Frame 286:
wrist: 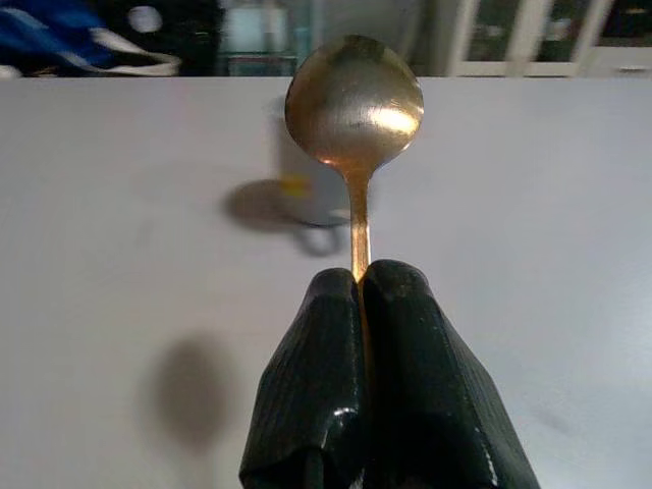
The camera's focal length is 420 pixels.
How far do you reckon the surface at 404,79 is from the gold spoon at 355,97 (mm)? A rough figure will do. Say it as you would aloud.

eighteen millimetres

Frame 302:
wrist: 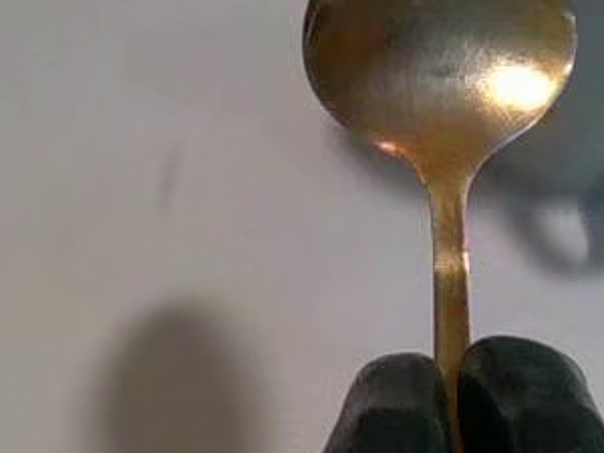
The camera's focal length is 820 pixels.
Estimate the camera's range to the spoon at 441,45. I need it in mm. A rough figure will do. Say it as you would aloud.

one hundred thirty-three millimetres

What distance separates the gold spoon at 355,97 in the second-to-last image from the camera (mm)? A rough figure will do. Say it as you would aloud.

one hundred thirty-two millimetres

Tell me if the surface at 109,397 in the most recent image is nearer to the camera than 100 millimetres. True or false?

false

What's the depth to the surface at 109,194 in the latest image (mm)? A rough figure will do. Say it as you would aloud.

two hundred fifty-eight millimetres

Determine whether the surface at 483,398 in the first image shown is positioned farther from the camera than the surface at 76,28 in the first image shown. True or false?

false

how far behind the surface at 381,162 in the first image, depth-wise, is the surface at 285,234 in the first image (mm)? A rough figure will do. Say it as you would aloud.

one hundred forty-nine millimetres

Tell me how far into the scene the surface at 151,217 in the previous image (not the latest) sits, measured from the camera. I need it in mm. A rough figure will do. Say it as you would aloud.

two hundred eighty-nine millimetres

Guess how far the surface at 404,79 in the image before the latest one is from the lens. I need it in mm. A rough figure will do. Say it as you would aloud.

one hundred thirty-four millimetres

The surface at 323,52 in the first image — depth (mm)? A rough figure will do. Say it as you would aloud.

one hundred thirty-seven millimetres

